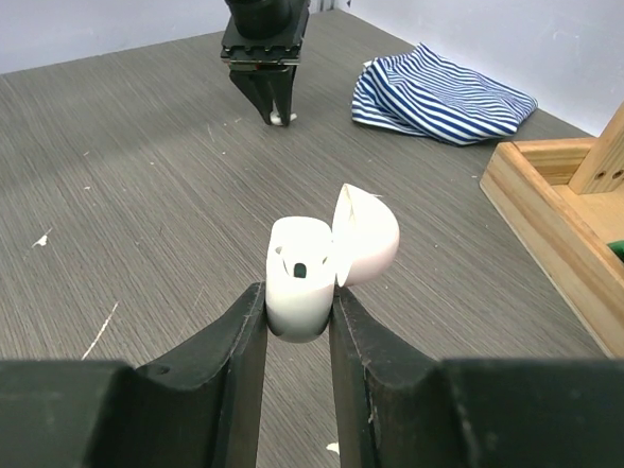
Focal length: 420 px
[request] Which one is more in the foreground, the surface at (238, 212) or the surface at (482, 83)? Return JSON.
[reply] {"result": "surface at (238, 212)"}
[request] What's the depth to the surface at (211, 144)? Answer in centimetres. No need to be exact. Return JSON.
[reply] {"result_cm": 45}
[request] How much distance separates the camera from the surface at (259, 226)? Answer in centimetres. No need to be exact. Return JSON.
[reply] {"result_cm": 37}
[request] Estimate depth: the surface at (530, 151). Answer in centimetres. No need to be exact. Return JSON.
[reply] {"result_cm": 40}
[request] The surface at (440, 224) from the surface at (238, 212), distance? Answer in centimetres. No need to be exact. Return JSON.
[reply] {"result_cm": 19}
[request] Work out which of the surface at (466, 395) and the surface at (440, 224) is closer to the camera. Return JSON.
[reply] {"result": "surface at (466, 395)"}
